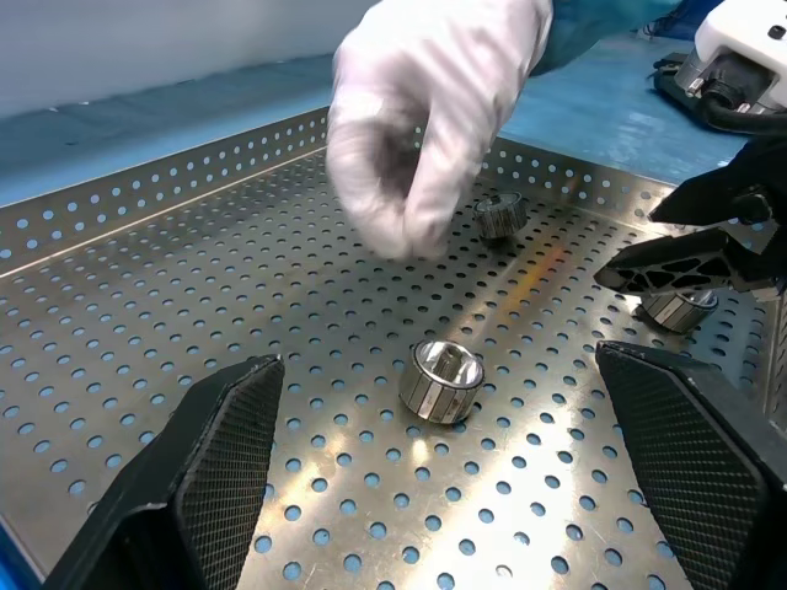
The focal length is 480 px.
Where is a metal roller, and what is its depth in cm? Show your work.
Location: (440, 381)
Endpoints: (407, 367), (475, 396)
Span in the image = √((475 − 407)² + (396 − 367)²) = 74 px
Physical span ≈ 3.3 cm
Distance = focal length × physical span / span in the image = 480 × 3.3 / 74 = 21.4 cm
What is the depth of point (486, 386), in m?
0.238
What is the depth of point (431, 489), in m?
0.190
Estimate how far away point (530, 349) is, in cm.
25.7
